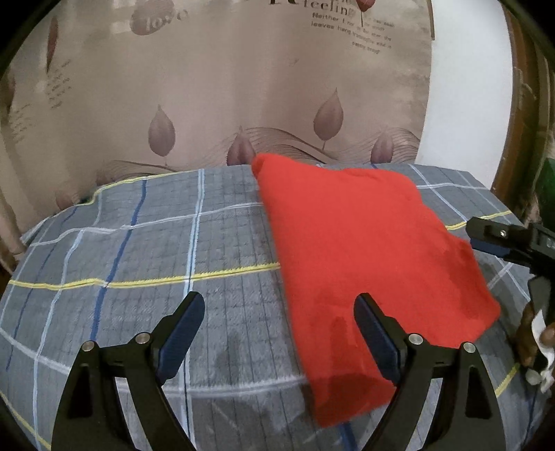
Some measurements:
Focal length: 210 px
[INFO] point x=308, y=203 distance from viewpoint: 8in
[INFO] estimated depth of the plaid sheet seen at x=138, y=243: 9in
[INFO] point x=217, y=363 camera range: 5in
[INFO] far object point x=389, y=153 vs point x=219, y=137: point x=389, y=153
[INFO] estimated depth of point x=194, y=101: 11in
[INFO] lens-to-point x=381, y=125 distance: 13in
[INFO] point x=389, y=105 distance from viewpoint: 12in
